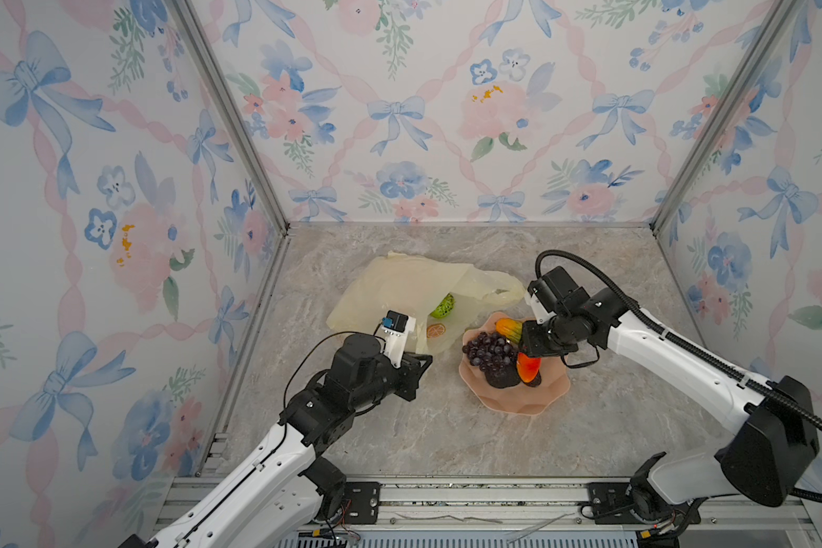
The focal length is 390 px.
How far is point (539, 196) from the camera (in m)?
1.21
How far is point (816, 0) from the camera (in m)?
0.75
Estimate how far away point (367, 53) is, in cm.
89.0
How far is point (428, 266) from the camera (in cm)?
90.8
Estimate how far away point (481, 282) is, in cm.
95.7
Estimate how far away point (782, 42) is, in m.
0.83
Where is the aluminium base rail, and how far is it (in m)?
(558, 518), 0.744 m
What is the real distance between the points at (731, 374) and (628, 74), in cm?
75.2
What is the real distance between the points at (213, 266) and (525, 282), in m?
0.79
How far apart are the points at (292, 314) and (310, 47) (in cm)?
64.7
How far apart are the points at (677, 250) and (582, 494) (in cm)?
78.8
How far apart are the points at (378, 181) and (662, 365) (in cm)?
89.5
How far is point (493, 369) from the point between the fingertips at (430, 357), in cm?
17.5
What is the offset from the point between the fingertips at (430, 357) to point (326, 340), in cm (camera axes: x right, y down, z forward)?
-16.4, -5.6, -12.5
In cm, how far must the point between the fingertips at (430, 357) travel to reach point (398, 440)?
21.7
